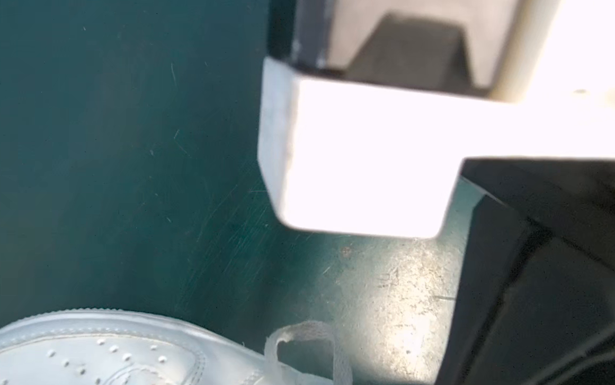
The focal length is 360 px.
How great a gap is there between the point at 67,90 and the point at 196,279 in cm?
12.3

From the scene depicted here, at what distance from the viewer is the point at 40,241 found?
180 mm

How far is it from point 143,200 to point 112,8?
113mm

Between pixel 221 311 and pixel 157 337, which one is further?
pixel 221 311

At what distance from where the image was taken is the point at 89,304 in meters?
0.18

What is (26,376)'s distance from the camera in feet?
0.41

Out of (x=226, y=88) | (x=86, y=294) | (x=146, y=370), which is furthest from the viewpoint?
(x=226, y=88)

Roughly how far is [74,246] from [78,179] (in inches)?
1.33

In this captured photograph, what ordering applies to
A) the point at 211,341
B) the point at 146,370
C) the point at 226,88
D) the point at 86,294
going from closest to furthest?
the point at 146,370 → the point at 211,341 → the point at 86,294 → the point at 226,88

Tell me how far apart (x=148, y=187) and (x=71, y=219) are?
4.1 centimetres

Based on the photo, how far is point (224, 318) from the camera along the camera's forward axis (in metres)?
0.20

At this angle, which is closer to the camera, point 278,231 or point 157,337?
point 157,337

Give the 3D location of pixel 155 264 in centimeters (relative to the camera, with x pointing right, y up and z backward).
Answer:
(-8.4, -3.7, -19.2)

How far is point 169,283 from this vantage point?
19.2 centimetres

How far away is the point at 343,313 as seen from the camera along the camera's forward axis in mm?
214

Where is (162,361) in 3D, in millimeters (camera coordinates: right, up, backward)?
(-58, -63, -137)

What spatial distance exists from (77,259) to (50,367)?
0.07m

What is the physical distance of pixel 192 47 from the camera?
0.23m

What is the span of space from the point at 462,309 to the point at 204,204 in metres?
0.15

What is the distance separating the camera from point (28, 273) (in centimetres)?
17.5

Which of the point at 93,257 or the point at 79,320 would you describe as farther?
the point at 93,257

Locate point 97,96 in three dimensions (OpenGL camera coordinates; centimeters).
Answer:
(-12.1, 5.1, -20.3)

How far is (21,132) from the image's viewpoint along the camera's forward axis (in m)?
0.19
